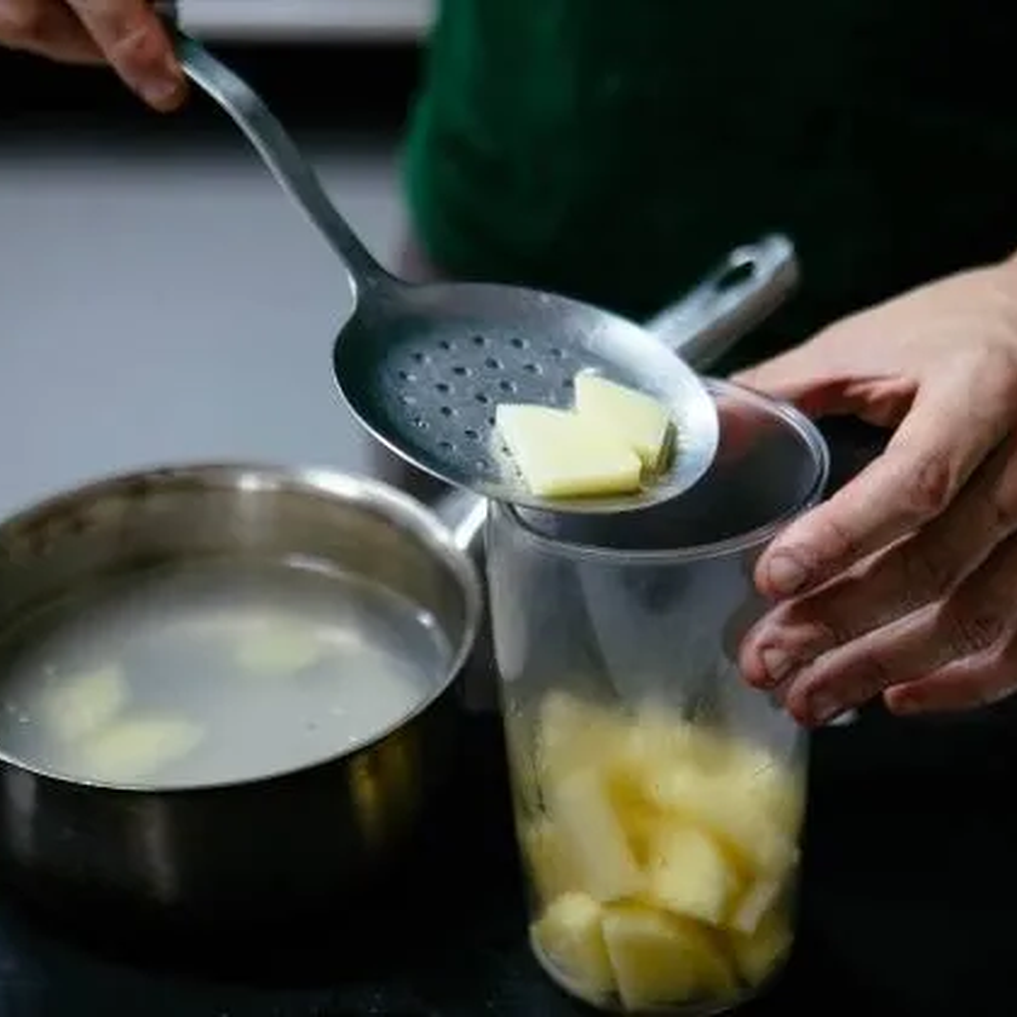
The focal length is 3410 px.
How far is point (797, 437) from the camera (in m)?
1.012
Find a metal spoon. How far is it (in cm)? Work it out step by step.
Pixel: (466, 345)
Edge pixels: (170, 30), (674, 495)
Apparent span = sqrt((674 - 170)^2 + (495 - 30)^2) = 686 px
True span: about 21.1 cm
Distance from the camera = focal length * true span / apparent span = 3410 * 21.1 / 686 = 104.9 cm
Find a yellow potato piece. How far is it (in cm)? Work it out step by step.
Pixel: (565, 454)
Edge pixels: (497, 424), (638, 483)
Apparent span = sqrt((638 - 497)^2 + (483 - 424)^2) = 153 px
True span: about 4.4 cm
Distance from the camera = focal length * true span / apparent span = 3410 * 4.4 / 153 = 98.1 cm
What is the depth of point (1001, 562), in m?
1.037
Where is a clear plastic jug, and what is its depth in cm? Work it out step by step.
Pixel: (657, 730)
Edge pixels: (642, 1010), (710, 381)
Apparent span = sqrt((710 - 642)^2 + (1010 - 381)^2) = 633 px
True span: about 18.7 cm
Distance from the camera = focal length * true span / apparent span = 3410 * 18.7 / 633 = 100.7 cm
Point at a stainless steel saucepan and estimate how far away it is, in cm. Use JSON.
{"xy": [265, 814], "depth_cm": 100.4}
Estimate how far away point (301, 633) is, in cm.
114.7
